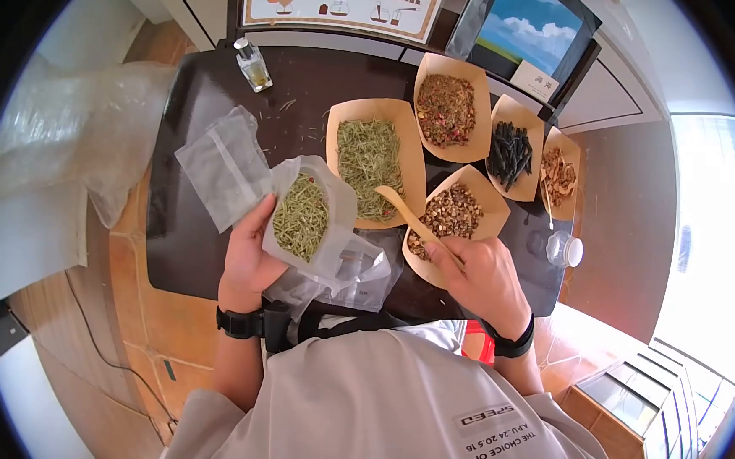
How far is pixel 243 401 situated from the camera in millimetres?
264

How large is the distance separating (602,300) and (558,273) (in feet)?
4.208

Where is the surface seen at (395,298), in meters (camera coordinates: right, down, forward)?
(0.042, 0.102, 0.375)

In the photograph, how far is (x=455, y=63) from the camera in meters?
0.327

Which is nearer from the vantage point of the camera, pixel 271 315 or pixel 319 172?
pixel 319 172

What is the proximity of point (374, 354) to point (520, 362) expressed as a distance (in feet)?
0.582

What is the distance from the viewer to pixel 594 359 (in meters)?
1.497

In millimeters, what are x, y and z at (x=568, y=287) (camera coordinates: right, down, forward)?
(1295, 335, 1253)

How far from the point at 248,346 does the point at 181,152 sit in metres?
0.292

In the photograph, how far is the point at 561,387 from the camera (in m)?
1.417

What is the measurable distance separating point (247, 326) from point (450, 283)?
250mm

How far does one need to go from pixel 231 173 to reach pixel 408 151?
24.2cm

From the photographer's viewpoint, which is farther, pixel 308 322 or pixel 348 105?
pixel 308 322

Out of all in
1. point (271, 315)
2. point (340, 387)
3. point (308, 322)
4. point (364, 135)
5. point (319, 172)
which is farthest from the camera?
point (308, 322)

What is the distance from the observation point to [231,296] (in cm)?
27.9

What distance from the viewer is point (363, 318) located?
35.4cm

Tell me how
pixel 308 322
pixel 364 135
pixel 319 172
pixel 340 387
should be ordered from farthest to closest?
pixel 308 322, pixel 364 135, pixel 319 172, pixel 340 387

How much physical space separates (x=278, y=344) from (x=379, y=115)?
34.1 cm

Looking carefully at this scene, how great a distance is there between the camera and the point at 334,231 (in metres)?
0.261

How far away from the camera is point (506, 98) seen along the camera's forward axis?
0.348 metres

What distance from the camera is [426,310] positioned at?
0.391 metres

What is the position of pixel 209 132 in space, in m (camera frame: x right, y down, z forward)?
(-0.223, -0.144, 0.300)
